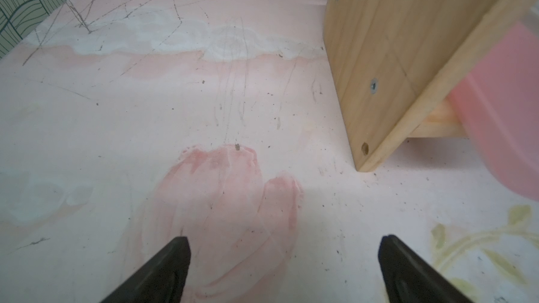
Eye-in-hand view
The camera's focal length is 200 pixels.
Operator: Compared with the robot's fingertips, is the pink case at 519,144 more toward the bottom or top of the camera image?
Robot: top
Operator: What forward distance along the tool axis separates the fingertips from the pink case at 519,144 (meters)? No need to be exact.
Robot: around 0.02 meters
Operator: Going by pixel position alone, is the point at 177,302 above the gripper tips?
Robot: no
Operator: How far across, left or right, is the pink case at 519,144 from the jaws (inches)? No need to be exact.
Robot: right: 4 inches
